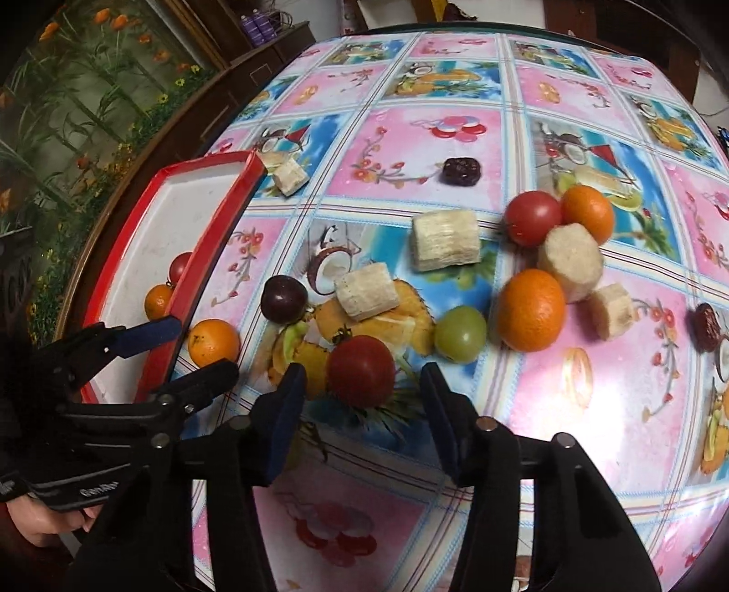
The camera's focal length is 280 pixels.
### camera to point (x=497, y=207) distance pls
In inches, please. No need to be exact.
6 inches

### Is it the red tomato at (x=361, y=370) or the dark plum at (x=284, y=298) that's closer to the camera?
The red tomato

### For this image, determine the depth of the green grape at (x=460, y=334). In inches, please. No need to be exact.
4 inches

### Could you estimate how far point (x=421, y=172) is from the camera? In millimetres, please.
176 millimetres

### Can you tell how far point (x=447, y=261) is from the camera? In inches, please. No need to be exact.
5 inches

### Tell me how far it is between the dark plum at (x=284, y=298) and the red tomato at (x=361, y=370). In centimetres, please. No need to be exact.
6 centimetres

